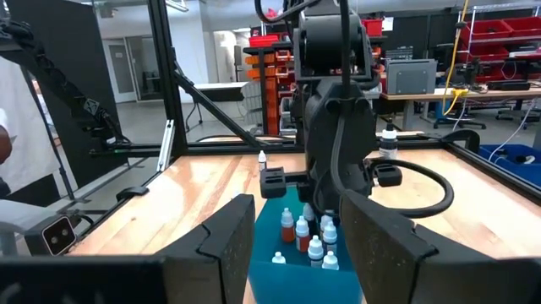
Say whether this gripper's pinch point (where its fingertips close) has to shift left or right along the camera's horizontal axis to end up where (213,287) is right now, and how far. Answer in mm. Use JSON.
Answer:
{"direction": "left", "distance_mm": 22}

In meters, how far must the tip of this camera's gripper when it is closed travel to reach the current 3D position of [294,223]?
0.316

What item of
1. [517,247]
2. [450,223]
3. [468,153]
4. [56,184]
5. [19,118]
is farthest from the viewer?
[56,184]

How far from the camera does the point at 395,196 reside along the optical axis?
0.517 meters

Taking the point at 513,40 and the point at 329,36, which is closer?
the point at 329,36

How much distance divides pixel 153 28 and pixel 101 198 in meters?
2.925

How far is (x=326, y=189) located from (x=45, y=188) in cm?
352.4

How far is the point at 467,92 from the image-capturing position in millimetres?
2335

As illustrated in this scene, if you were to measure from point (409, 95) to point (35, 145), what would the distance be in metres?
3.596

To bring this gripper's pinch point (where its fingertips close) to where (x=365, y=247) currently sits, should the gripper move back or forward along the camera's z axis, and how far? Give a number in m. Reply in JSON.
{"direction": "back", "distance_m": 0.026}

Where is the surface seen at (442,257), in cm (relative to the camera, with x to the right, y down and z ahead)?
(3.6, 2.2, 5.8)

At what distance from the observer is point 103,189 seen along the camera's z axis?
3279mm

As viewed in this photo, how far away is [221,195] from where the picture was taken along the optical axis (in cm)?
56.5

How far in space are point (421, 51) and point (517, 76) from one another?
4.080 feet

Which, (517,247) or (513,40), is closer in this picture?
(517,247)

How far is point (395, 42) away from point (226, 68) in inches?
106.77

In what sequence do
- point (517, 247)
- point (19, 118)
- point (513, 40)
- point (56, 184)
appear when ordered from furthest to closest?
point (513, 40), point (56, 184), point (19, 118), point (517, 247)

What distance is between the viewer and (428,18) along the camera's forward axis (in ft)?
13.191

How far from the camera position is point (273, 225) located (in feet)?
1.315

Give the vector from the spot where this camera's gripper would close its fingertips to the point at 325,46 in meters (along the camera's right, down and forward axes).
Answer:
(0.040, -0.124, 0.159)

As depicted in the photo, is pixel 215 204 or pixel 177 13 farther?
pixel 177 13

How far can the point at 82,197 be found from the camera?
10.074ft

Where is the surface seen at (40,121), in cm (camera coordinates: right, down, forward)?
(-230.9, -31.7, 268.6)

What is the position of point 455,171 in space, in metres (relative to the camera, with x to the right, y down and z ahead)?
(0.404, 0.042, 0.606)

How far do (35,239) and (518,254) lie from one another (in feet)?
2.102

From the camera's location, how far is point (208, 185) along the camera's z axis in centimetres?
61.5

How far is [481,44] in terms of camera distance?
3.840m
